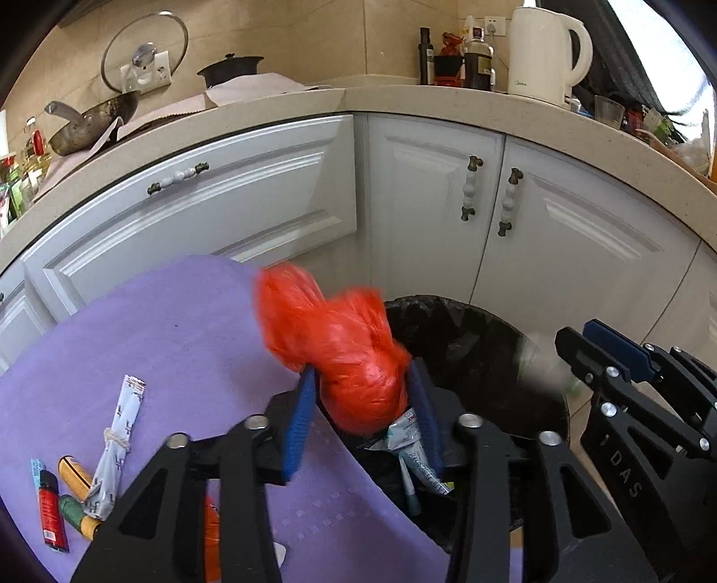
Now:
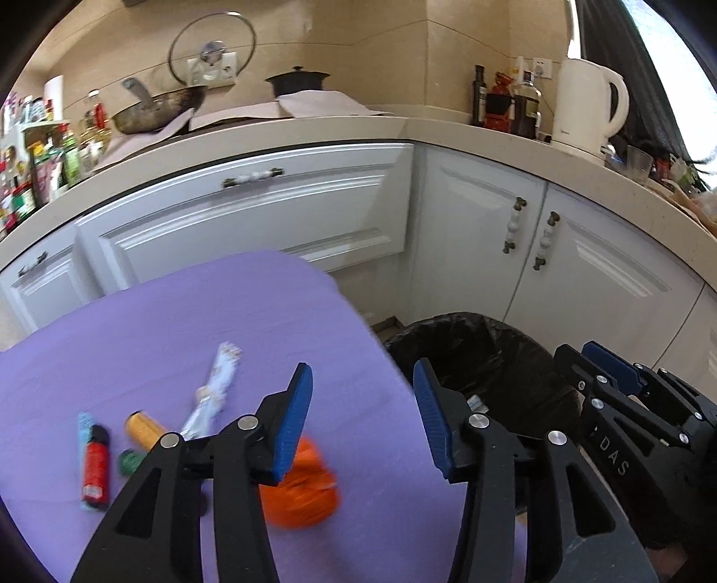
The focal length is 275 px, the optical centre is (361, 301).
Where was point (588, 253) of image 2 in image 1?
[560, 212]
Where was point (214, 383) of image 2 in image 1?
[119, 423]
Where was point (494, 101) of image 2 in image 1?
[443, 63]
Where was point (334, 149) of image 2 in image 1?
[263, 132]
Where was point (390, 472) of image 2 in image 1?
[298, 528]
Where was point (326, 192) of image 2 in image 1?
[261, 179]
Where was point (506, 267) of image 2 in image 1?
[467, 236]
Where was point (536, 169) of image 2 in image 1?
[491, 123]
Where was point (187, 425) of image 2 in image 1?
[97, 470]
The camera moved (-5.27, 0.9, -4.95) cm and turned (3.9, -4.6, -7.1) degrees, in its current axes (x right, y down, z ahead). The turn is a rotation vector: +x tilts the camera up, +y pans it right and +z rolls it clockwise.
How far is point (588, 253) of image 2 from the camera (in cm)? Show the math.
Same point in image 1: (560, 212)
Lens distortion: too large to triangulate
Depth by eye ~ 34.2 cm
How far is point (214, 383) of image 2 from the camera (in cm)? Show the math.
Same point in image 1: (119, 423)
Lens distortion: too large to triangulate
Depth by eye ~ 16.9 cm
